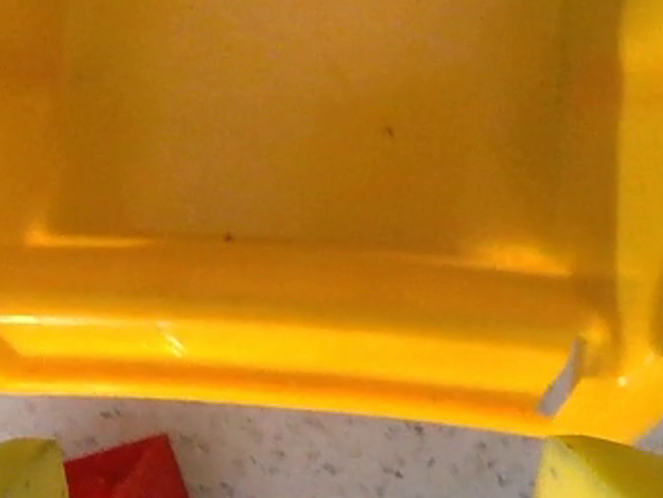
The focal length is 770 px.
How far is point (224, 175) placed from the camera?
152 millimetres

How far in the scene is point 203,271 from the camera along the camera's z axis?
4.74 inches

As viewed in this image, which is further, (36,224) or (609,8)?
(36,224)

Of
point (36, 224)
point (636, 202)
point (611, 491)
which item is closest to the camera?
point (611, 491)

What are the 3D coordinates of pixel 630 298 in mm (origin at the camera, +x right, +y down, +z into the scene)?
(39, 6, 105)

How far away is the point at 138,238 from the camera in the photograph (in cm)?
15.4

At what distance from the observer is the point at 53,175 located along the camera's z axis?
149mm

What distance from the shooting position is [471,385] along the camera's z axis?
12.1 cm

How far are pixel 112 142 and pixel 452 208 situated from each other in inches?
2.71

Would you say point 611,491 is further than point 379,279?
No

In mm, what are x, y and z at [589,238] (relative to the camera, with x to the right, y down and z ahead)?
(41, -2, 124)

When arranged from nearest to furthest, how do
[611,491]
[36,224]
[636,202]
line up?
1. [611,491]
2. [636,202]
3. [36,224]

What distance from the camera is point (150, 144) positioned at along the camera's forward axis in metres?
0.152

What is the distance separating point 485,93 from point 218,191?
0.181 feet

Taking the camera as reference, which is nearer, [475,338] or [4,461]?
[4,461]

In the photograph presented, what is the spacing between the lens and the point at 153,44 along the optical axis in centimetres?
14.9

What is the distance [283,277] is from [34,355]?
4.3 centimetres

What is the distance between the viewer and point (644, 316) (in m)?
0.100

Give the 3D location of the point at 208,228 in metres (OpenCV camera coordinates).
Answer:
(-0.025, -0.004, 0.154)

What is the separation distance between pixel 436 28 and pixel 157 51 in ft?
0.180

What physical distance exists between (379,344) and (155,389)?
3.9 cm

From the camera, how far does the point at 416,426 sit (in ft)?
0.527
